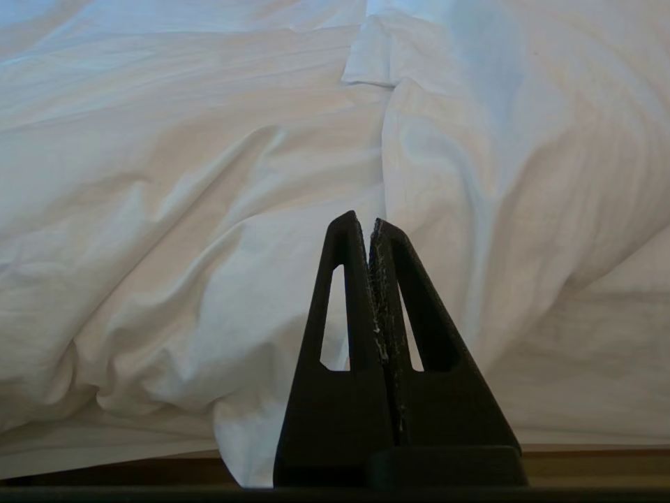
**Question:** What's the distance to the bunched duvet located at (132, 210) from the camera position?
1) 14.7 centimetres
2) 29.2 centimetres
3) 57.9 centimetres
4) 114.8 centimetres
**Answer:** 2

**Question:** Check whether the surface at (609, 286) lies at a greater depth than the surface at (285, 330).
1) Yes
2) No
**Answer:** 1

**Question:** The surface at (558, 51) — depth?
1) 21.9 centimetres
2) 33.5 centimetres
**Answer:** 2

